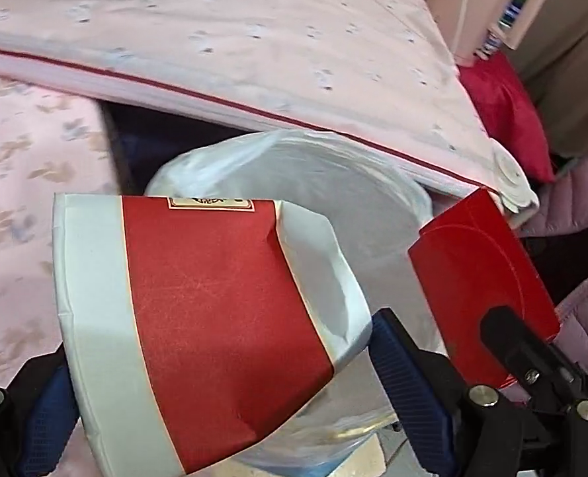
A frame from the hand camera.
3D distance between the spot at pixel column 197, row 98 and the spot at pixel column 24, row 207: 168 mm
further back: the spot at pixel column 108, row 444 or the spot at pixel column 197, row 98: the spot at pixel column 197, row 98
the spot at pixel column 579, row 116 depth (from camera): 825 mm
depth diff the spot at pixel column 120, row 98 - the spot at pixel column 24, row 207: 74 mm
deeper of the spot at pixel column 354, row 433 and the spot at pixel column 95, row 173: the spot at pixel column 95, row 173
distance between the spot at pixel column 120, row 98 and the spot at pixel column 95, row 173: 81 mm
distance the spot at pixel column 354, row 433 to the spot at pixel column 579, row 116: 1007 mm
